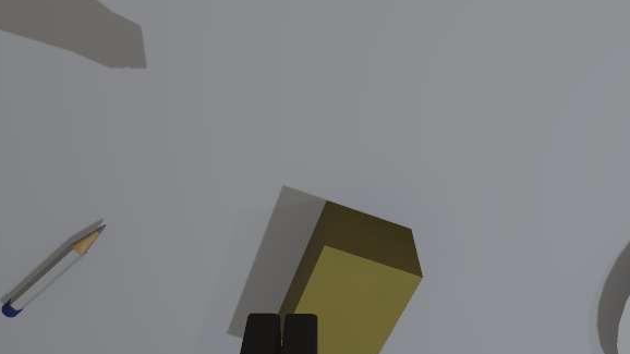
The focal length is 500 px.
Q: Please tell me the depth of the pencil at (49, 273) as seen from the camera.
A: 11.2 inches
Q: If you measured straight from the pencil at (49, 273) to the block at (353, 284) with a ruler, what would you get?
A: 6.8 inches
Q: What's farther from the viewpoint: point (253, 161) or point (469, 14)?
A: point (253, 161)
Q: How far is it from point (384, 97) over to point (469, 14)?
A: 2.1 inches
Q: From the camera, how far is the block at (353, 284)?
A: 9.3 inches
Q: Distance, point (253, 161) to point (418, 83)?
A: 3.6 inches
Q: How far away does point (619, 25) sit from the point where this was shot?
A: 8.6 inches
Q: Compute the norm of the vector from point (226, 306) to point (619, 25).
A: 9.8 inches
